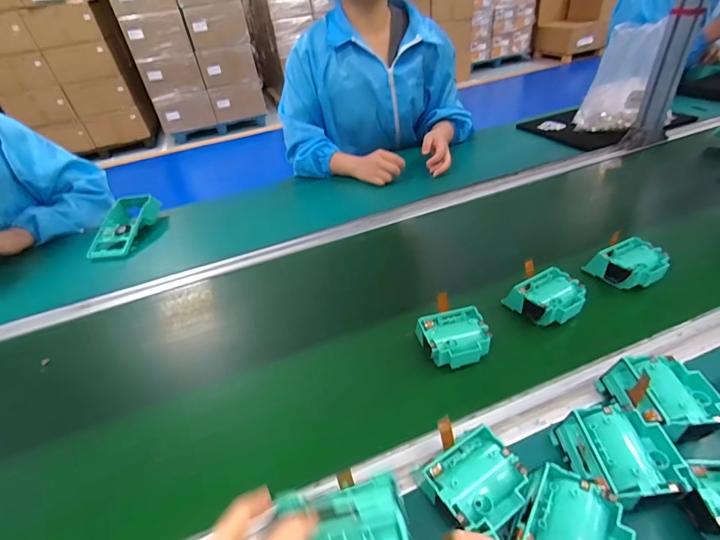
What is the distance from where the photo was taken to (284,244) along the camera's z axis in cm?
73.6

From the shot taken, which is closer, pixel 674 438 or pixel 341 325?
pixel 674 438

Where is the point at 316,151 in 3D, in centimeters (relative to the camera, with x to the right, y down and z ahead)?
(-10.3, -28.2, 89.4)

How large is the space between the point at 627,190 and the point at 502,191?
342mm

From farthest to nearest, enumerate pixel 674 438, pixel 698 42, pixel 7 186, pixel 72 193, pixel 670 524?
pixel 698 42 > pixel 72 193 > pixel 7 186 > pixel 674 438 > pixel 670 524

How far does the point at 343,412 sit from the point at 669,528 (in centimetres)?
62.7

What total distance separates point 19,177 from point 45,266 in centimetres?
20.5

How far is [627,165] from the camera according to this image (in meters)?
0.887

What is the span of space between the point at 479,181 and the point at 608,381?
0.531 meters

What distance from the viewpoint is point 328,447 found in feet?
2.726

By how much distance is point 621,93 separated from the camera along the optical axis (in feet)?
2.917

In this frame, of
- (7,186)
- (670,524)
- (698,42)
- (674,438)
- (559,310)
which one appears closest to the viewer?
(670,524)

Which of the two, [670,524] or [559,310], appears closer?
[670,524]

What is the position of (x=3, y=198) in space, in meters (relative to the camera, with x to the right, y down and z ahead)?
(-0.740, -0.148, 0.780)

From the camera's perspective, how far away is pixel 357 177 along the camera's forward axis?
2.857 feet

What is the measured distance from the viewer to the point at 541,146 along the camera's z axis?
913 mm

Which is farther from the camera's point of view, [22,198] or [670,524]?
[22,198]

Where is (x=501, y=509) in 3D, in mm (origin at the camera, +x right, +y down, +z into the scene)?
(116, 196, 308)

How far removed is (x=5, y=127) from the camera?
0.790 m

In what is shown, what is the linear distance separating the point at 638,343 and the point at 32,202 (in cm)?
116.2

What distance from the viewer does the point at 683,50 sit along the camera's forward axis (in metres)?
0.772

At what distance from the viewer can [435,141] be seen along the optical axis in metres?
0.857

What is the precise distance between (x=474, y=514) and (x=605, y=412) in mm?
151
